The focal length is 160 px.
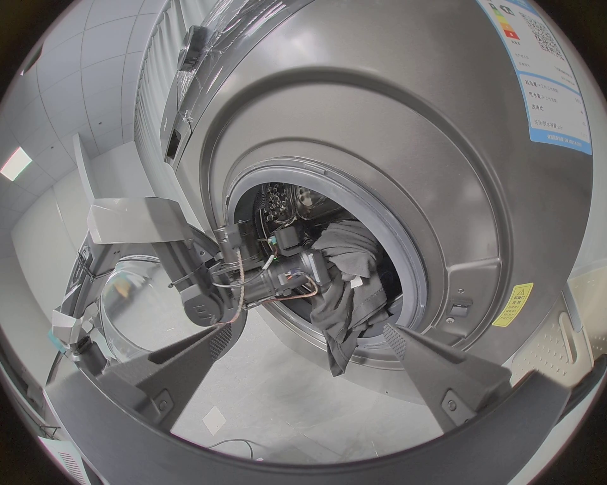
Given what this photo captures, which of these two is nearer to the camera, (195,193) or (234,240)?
(234,240)

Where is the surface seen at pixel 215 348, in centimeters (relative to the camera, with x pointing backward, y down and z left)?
(-7.5, 5.9, 5.0)

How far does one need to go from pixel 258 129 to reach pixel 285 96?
0.153 ft

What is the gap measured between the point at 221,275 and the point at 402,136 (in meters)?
0.257

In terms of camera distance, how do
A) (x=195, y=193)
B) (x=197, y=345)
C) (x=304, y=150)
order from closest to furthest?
(x=197, y=345) < (x=304, y=150) < (x=195, y=193)

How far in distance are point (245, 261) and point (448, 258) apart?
9.00 inches

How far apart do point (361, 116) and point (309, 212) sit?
18.23 inches

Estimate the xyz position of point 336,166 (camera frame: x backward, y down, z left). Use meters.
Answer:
(-0.119, -0.058, -0.025)

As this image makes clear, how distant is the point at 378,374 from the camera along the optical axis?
281mm

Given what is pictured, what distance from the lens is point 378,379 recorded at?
11.75 inches

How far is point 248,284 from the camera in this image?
22.6 centimetres

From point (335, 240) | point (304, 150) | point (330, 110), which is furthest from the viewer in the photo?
point (335, 240)

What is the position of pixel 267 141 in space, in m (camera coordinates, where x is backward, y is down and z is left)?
(-0.142, -0.097, 0.036)

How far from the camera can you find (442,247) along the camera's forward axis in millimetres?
102

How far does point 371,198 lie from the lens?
0.113m

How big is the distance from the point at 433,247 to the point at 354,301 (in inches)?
6.92

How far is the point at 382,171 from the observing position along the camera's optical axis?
10.2 cm

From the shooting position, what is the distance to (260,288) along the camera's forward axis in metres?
0.230

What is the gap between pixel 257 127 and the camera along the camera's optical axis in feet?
0.446

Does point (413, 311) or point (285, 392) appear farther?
point (285, 392)

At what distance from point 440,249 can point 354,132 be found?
0.348 ft

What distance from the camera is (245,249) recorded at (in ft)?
0.725

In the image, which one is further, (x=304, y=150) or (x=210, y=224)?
(x=210, y=224)
